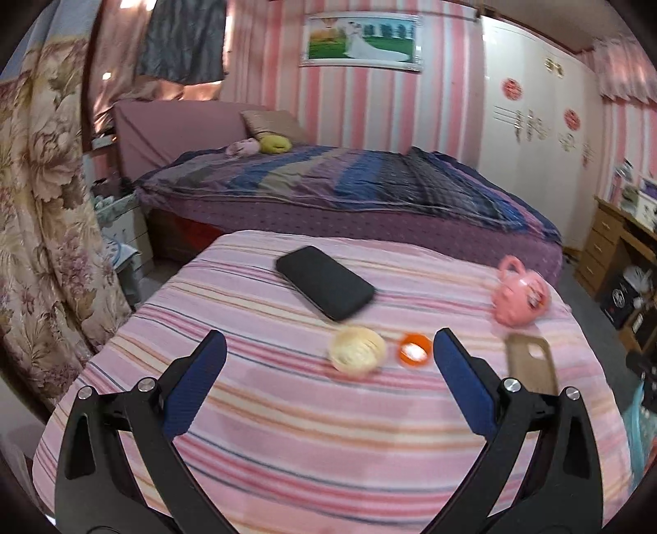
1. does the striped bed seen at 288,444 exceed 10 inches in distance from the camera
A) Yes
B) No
B)
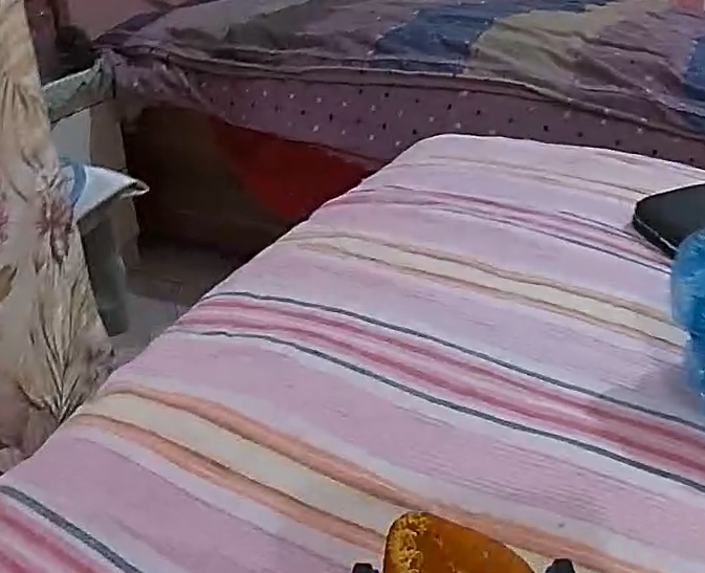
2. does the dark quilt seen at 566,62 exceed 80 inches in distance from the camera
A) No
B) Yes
A)
